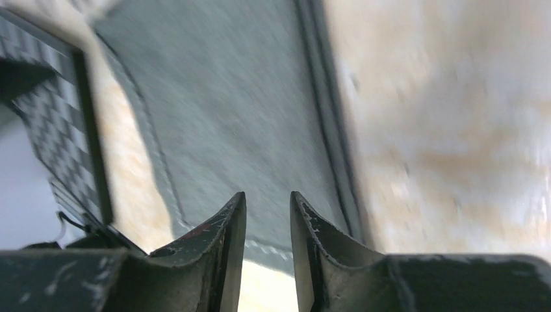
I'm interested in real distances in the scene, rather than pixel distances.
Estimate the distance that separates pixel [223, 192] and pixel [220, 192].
~5 mm.
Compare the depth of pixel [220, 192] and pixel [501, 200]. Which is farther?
Pixel [220, 192].
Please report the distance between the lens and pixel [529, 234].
~131 mm.
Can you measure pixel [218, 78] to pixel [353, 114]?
~115 mm.
